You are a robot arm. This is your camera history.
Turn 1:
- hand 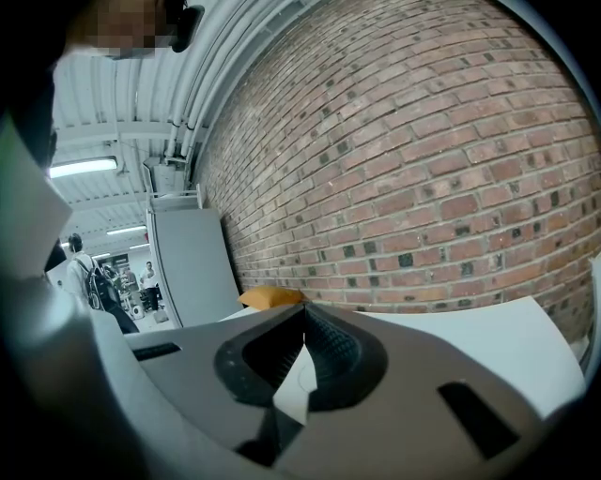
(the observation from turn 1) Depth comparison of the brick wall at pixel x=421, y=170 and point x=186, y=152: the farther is point x=186, y=152.
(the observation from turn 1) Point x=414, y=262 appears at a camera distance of 35.5 cm.
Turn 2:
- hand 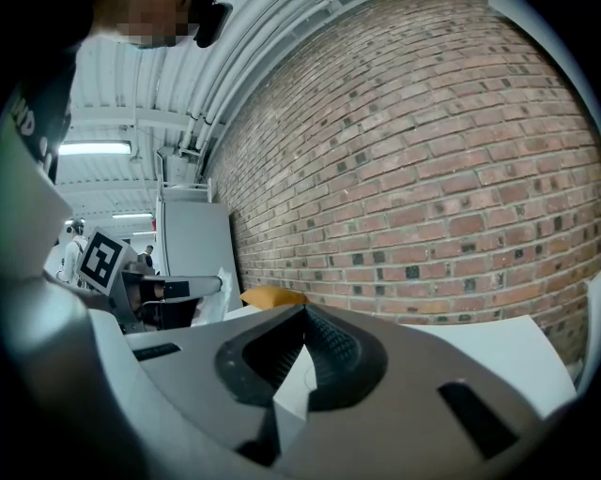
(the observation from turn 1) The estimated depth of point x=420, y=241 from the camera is 33.9 cm.
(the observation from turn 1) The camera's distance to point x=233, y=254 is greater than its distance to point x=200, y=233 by 21.8 cm.
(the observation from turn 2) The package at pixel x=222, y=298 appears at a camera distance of 16.2 cm.
